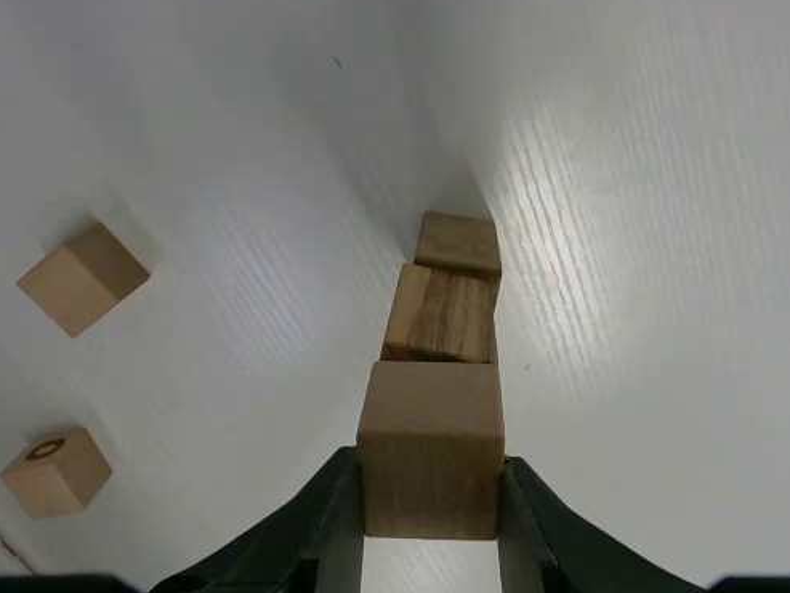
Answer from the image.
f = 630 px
Operator: Exceeds 2 centimeters in width: the wood block at (88, 274)?
a: No
b: Yes
Robot: b
